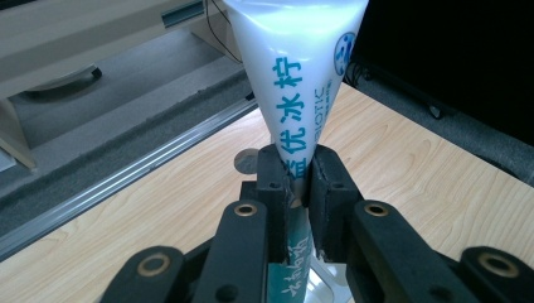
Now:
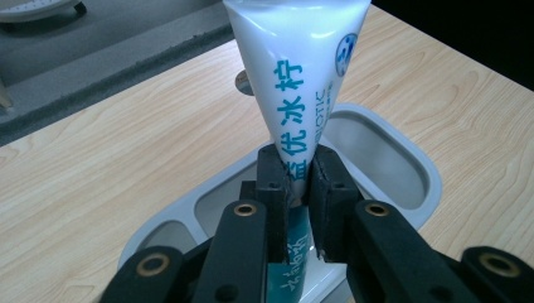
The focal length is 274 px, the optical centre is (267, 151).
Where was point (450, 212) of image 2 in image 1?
hidden
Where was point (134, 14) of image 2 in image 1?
[143, 74]
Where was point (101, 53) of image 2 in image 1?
[115, 112]
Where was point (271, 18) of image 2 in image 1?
moved
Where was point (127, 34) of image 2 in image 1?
[138, 93]
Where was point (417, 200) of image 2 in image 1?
hidden
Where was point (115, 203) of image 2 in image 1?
hidden
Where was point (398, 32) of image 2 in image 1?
[366, 107]
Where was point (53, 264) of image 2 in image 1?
out of view
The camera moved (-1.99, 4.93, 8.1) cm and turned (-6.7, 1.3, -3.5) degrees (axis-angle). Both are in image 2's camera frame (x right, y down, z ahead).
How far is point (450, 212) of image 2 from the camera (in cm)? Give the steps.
Match in image 1: hidden, so can't triangulate
Depth by eye ≈ 24.2 cm
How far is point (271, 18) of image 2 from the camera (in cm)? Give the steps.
Match in image 1: it moved, so can't triangulate
Depth by eye ≈ 6.5 cm
